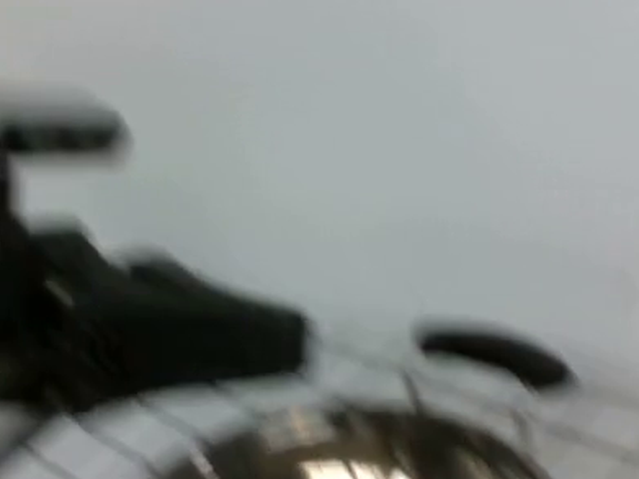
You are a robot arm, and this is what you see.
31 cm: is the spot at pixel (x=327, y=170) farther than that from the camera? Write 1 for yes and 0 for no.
1
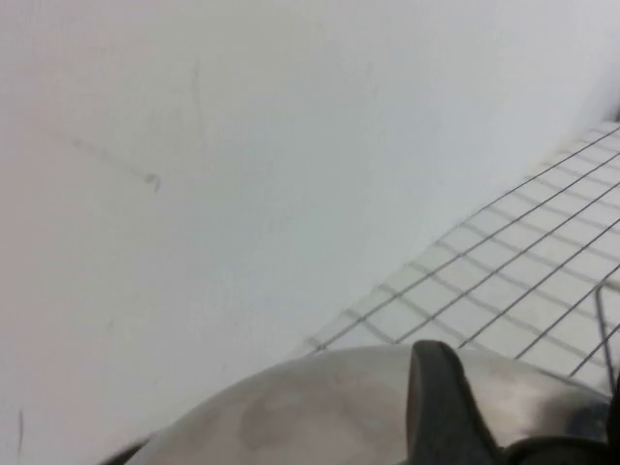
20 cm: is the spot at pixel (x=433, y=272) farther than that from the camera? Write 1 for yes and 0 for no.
1
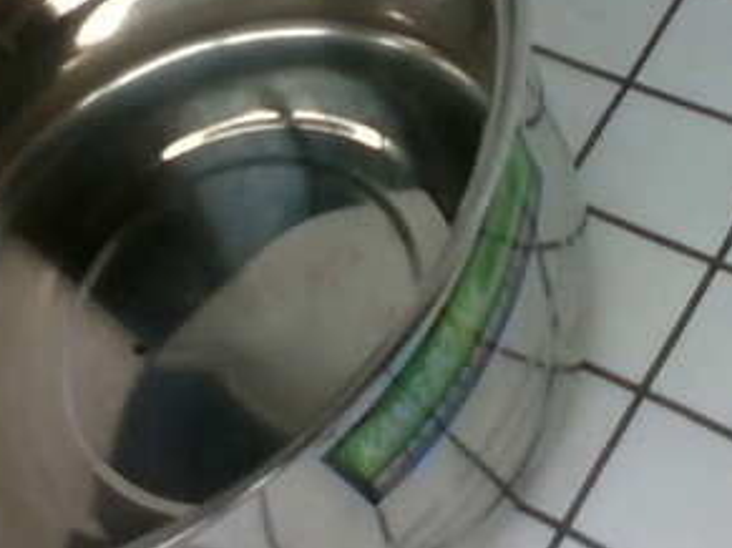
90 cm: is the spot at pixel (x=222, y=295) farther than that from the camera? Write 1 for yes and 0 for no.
0
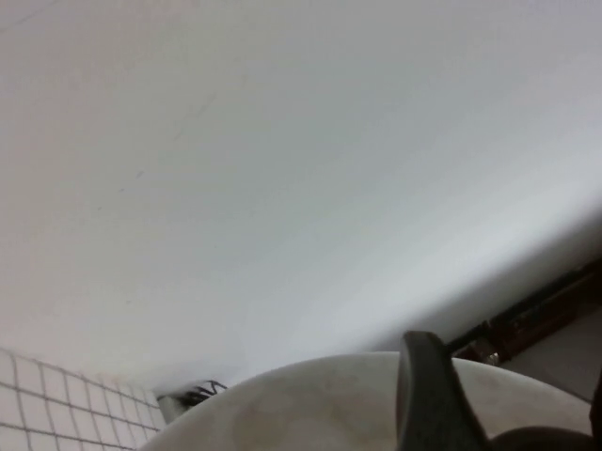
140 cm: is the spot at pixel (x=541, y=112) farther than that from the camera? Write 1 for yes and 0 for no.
0
